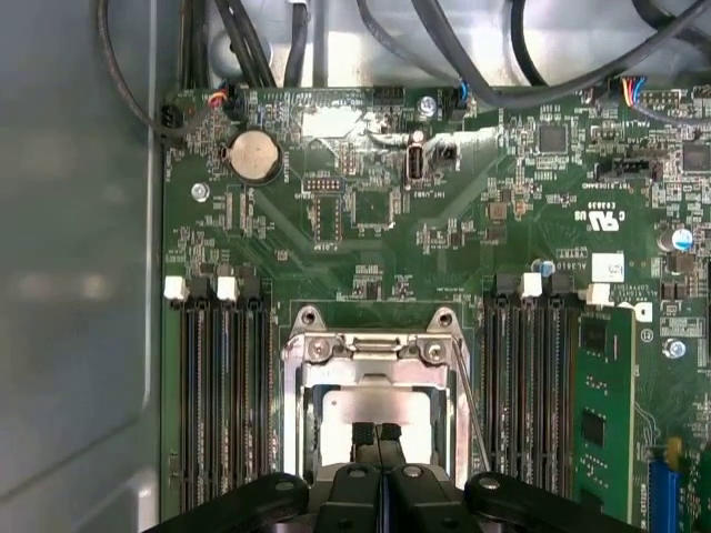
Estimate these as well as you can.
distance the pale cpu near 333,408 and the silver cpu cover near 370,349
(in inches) Somewhere around 1 inch.
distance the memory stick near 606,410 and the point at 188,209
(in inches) Somewhere around 7 inches.
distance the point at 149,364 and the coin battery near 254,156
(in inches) Somewhere around 4 inches.
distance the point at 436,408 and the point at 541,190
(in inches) Somewhere around 4 inches.
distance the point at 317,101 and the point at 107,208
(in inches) Somewhere around 4 inches.
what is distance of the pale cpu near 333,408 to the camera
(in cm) Roughly 17 centimetres.
